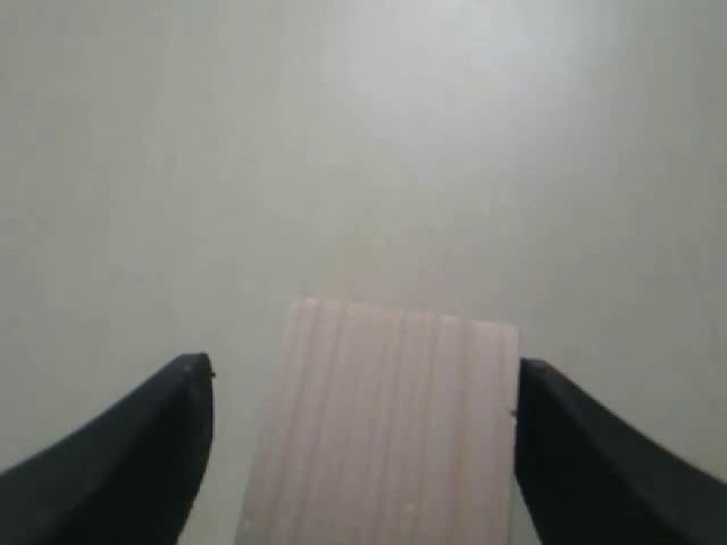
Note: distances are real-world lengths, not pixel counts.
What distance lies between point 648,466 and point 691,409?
0.766ft

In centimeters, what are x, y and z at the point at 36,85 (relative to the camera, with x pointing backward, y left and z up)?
(-42.0, 24.1, 12.0)

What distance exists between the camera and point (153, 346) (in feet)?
1.050

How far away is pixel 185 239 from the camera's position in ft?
1.142

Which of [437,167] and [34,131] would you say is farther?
[34,131]

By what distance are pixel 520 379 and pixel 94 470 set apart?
76 mm

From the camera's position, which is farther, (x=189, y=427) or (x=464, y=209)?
(x=464, y=209)

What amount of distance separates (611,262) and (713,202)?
6.9cm

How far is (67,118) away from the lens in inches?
15.83

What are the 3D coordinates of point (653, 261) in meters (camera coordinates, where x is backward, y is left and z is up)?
(-0.306, -0.158, -0.008)

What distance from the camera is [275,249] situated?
337mm

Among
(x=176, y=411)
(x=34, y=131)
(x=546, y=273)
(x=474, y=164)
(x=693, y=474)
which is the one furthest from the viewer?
(x=34, y=131)

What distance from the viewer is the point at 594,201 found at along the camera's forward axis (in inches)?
12.82

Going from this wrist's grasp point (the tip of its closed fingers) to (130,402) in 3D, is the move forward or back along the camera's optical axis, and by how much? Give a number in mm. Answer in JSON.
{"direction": "back", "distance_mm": 26}

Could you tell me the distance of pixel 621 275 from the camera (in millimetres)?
305

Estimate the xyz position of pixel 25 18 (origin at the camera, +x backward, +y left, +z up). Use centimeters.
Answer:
(-45.5, 27.1, 18.4)

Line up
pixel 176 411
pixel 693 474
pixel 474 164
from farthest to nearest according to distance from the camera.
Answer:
1. pixel 474 164
2. pixel 176 411
3. pixel 693 474

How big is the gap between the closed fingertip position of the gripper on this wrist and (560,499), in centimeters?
4.2

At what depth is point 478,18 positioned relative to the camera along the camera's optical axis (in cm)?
39.7

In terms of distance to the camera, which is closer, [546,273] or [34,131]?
[546,273]

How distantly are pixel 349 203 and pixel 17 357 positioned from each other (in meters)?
0.213

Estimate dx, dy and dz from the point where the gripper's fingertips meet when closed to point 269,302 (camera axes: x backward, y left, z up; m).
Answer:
(-0.203, 0.055, 0.000)

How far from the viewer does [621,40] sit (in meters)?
0.373

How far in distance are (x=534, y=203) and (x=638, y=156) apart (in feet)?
0.227

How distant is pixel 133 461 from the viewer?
82 mm

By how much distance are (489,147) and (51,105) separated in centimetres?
31.3

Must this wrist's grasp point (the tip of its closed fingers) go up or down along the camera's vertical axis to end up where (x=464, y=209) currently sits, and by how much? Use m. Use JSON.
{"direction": "up", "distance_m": 0.055}
